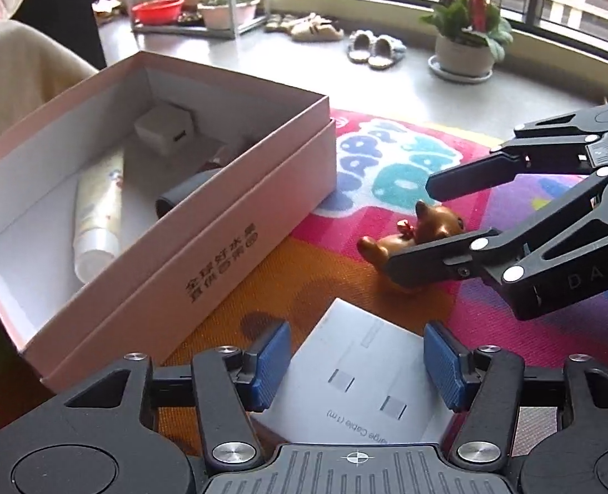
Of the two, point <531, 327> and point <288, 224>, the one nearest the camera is point <531, 327>.
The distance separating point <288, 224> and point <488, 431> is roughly 17.8 cm.
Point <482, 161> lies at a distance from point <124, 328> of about 19.6 cm.
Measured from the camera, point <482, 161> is 21.0 cm away.
